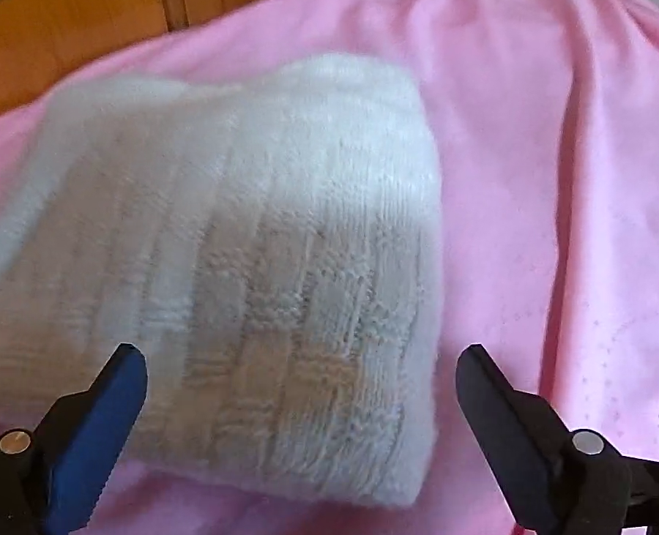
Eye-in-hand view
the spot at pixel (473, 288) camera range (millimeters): 202
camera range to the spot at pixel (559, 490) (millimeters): 67
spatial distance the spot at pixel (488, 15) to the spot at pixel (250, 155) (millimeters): 330
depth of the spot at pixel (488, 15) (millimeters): 369
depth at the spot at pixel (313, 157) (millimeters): 176
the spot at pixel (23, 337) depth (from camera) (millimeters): 133
